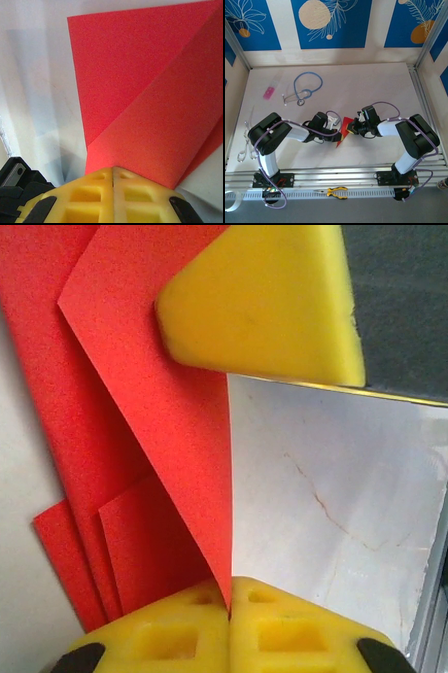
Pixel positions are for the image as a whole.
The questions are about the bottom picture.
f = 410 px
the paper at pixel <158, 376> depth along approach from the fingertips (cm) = 1.1
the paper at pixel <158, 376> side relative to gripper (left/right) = left
